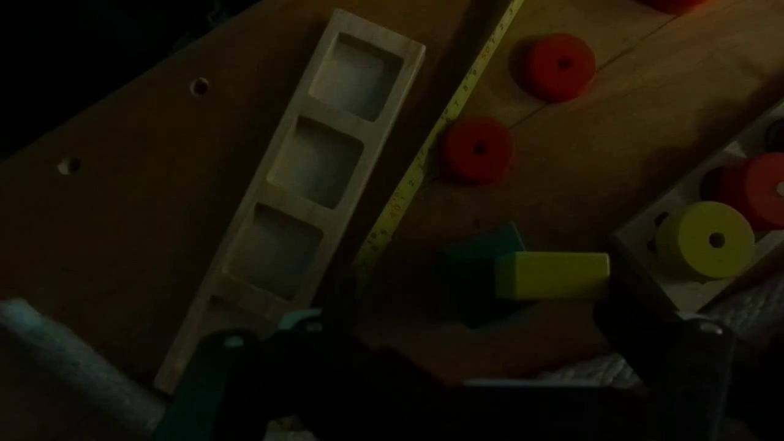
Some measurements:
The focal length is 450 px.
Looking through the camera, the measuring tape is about 236 mm away.
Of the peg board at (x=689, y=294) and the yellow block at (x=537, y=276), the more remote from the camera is the peg board.
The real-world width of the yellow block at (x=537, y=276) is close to 16 mm.
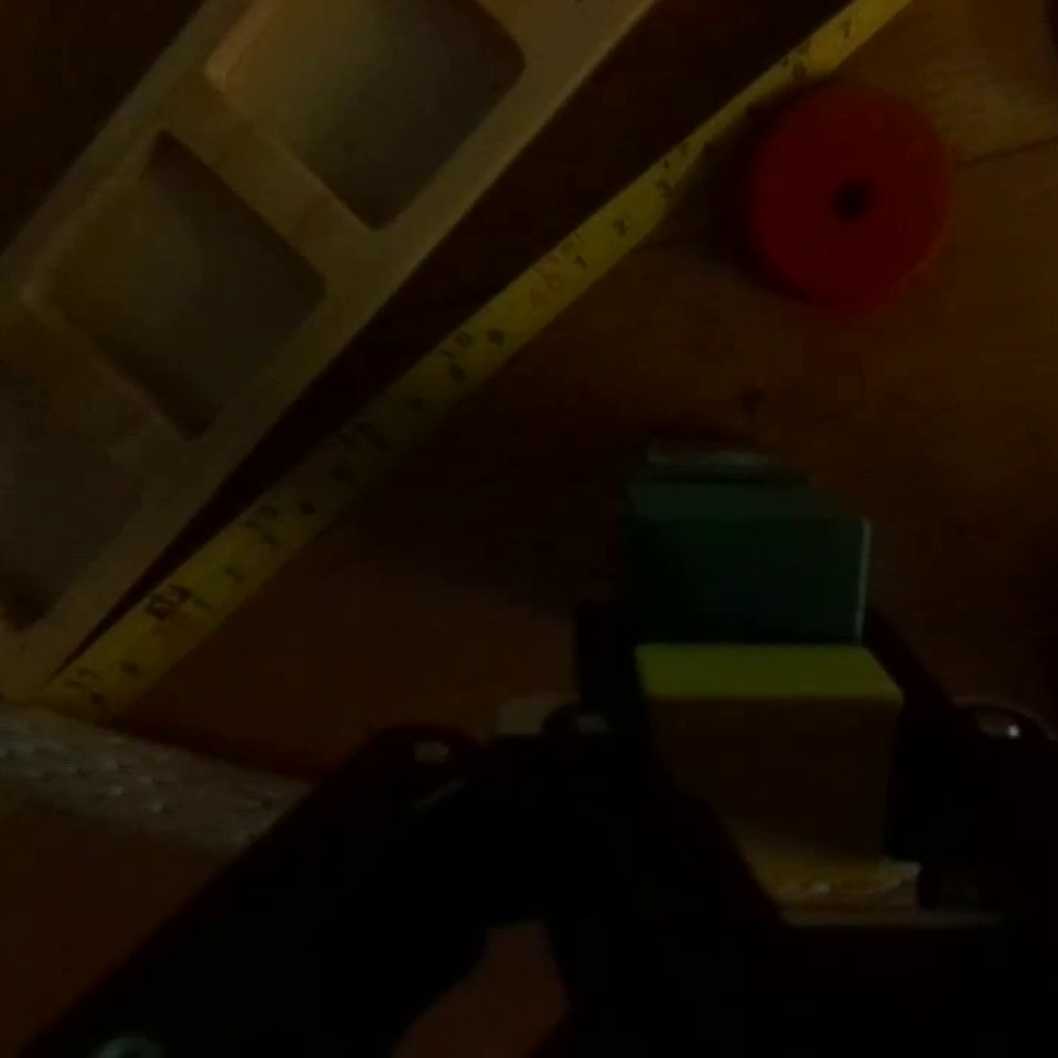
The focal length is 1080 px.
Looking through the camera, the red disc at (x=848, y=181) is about 190 mm away.
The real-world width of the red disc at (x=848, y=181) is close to 36 mm.
